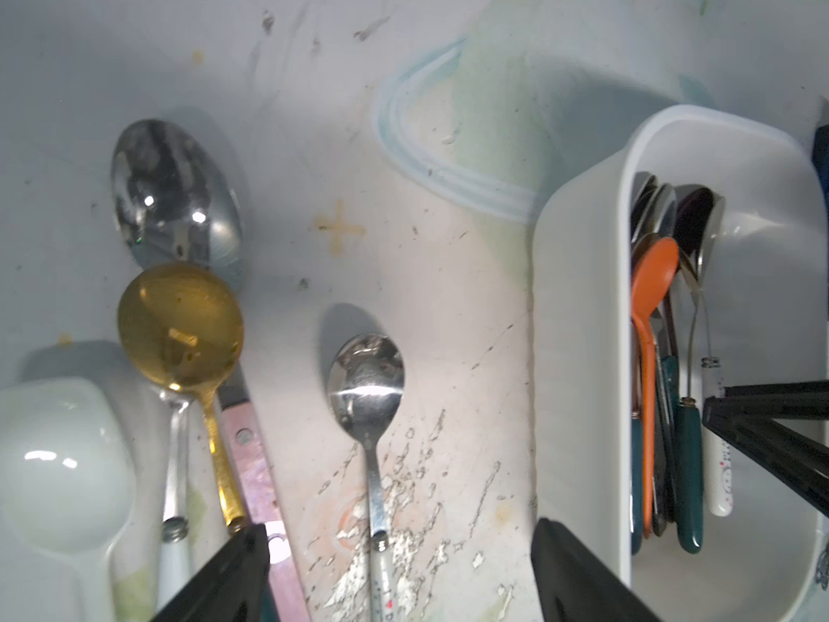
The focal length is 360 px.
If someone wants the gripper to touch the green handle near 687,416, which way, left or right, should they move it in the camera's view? Right
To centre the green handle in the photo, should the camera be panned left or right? Right
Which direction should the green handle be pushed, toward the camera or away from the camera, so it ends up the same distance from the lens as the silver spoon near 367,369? Toward the camera
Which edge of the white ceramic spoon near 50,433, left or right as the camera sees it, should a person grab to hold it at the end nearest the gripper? Right
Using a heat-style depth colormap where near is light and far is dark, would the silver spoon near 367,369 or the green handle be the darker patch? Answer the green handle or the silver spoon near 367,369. The green handle
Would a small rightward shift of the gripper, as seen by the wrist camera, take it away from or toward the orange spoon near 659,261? Toward
